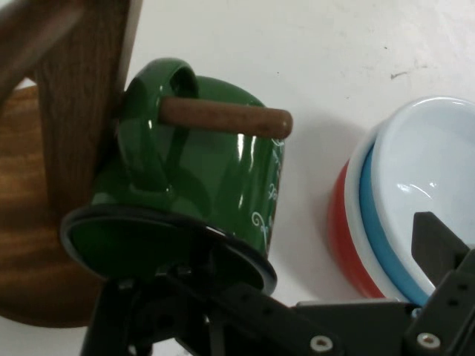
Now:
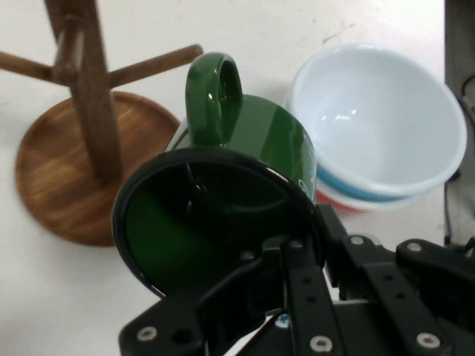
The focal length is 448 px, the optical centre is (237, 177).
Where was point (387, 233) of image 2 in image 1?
hidden
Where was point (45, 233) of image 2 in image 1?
out of view
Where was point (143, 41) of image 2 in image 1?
[174, 19]
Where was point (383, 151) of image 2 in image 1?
hidden
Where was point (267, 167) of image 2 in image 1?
moved
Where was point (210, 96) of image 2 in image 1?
moved
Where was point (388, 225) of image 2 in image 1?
hidden
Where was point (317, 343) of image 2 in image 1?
on the gripper
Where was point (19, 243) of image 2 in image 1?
out of view
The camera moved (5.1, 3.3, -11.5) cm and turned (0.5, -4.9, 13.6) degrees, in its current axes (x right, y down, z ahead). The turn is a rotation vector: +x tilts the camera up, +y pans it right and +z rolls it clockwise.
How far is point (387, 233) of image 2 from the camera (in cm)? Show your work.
In image 1: hidden, so can't triangulate
Depth by eye ≈ 42.4 cm
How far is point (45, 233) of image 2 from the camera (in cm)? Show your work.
In image 1: out of view, so can't triangulate
Depth by eye ≈ 35.8 cm
